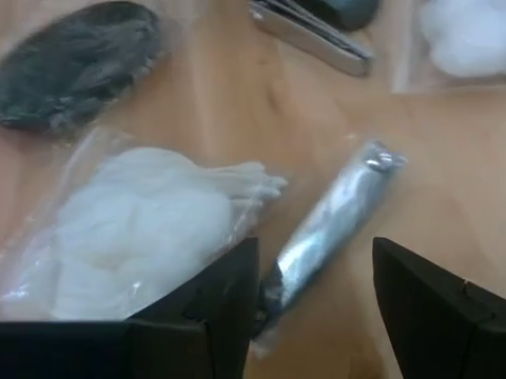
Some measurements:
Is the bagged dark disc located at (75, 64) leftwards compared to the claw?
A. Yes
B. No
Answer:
A
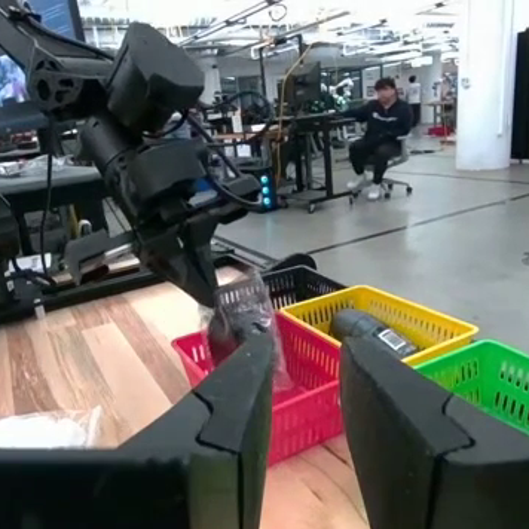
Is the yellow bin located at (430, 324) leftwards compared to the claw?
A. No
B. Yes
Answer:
A
